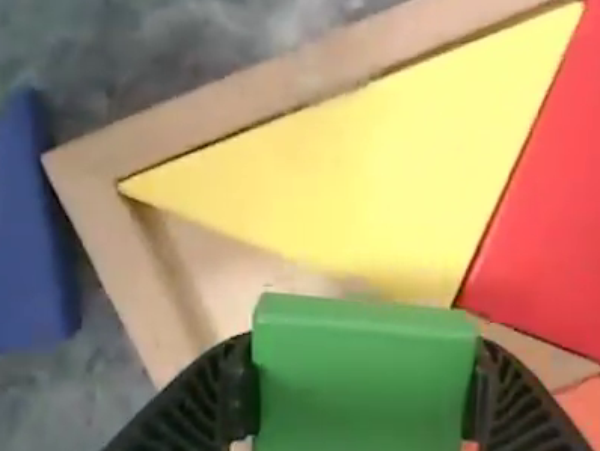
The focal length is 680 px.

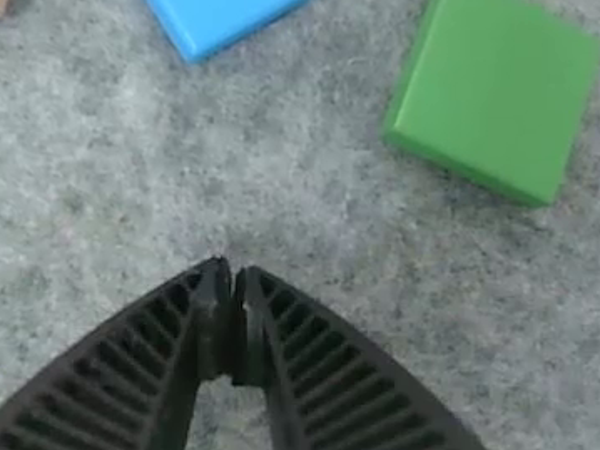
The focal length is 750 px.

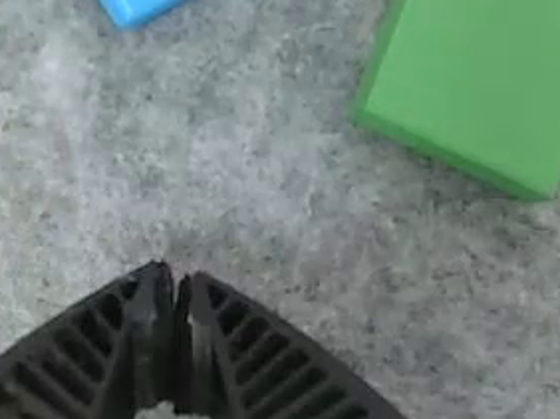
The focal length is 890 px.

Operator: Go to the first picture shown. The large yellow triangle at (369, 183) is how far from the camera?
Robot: 13.1 cm
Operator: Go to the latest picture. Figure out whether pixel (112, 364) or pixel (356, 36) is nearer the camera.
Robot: Pixel (112, 364)
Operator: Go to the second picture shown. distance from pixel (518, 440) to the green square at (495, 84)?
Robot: 6.9 cm
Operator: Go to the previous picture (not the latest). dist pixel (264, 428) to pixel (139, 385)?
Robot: 4.2 cm
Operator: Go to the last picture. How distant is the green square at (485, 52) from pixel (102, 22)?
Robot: 6.1 cm
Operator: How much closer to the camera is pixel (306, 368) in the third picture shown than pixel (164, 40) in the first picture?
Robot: 3.1 cm
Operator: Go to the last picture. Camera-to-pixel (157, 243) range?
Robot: 13.9 cm
